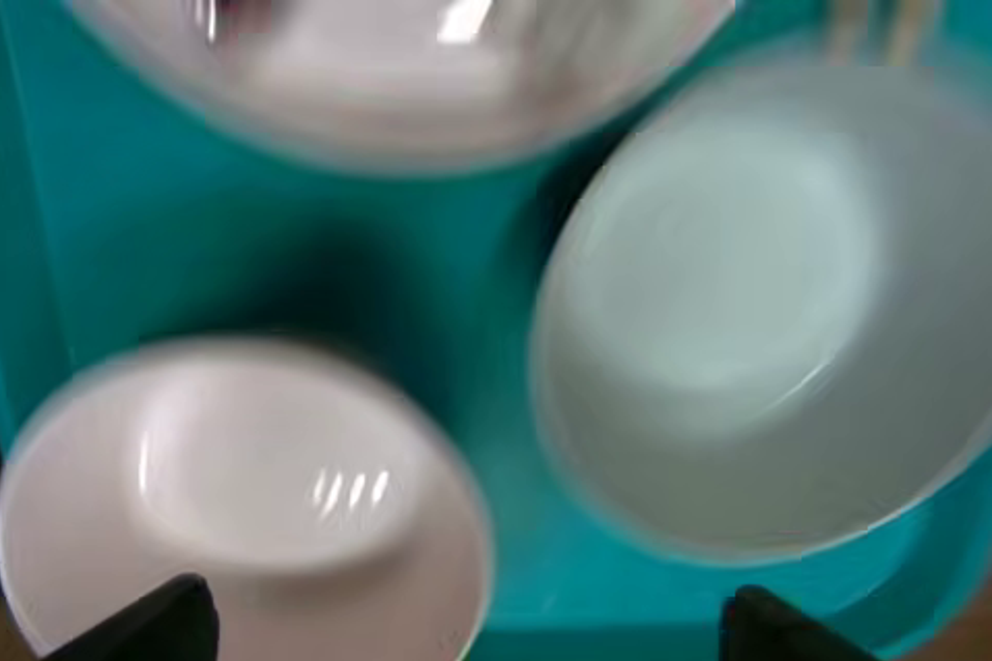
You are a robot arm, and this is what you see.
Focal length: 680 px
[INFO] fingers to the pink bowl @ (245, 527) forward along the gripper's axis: 97 mm
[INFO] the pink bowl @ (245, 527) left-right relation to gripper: left
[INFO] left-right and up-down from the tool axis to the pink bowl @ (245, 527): 70 mm left / 63 mm down
